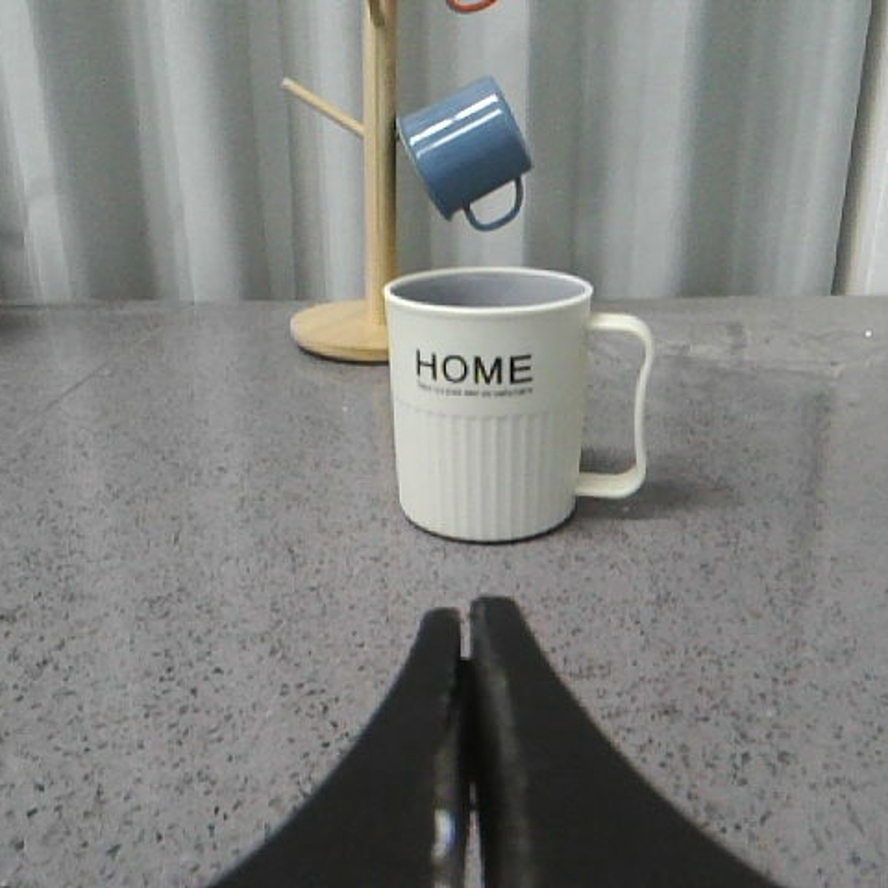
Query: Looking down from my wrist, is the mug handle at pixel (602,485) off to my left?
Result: no
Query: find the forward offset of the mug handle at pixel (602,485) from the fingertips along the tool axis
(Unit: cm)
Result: 25.5
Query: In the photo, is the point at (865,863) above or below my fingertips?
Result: below
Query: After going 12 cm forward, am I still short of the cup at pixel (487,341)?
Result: yes
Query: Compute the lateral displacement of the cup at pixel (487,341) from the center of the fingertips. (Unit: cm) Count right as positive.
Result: +0.7
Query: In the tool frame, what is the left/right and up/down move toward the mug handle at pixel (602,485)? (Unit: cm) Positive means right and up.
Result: [+5.7, -9.0]
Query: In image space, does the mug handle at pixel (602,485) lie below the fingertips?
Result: no
